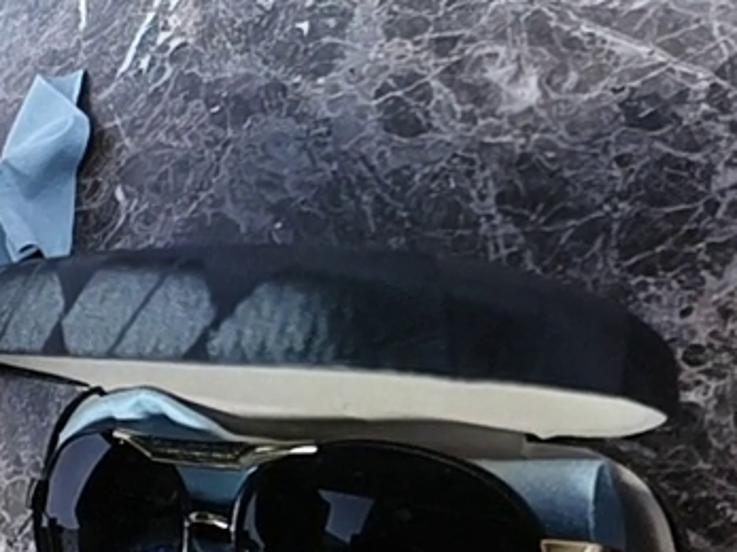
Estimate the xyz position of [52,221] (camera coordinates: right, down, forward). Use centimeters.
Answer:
(-10.8, -1.9, 23.3)

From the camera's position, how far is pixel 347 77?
0.173 m

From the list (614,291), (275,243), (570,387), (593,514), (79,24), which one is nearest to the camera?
(570,387)

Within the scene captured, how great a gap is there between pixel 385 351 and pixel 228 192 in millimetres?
140

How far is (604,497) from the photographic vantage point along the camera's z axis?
0.089 m

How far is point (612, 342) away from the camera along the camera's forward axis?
60 millimetres

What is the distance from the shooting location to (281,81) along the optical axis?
18.8cm

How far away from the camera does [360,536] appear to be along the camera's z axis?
0.101 metres

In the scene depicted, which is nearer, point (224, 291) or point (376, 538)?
point (224, 291)

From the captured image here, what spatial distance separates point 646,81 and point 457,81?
0.139 feet

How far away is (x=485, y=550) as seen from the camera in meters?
0.090

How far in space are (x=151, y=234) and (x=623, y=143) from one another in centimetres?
13.6

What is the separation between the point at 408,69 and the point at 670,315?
83 millimetres

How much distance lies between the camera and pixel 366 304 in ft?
0.194

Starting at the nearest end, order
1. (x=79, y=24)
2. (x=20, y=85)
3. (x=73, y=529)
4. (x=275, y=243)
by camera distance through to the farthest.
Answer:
1. (x=73, y=529)
2. (x=275, y=243)
3. (x=79, y=24)
4. (x=20, y=85)

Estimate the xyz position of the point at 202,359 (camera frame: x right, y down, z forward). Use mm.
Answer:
(-15, 7, 64)

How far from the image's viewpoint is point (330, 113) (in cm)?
17.4

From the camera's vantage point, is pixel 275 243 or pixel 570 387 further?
pixel 275 243

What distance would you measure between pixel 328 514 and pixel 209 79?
0.147 metres

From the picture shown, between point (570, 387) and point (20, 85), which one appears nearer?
point (570, 387)

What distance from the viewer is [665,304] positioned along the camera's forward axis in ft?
0.376

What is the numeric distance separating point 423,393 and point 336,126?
0.381 feet

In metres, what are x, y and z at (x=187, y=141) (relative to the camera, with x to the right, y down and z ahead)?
(-0.053, -0.039, 0.207)
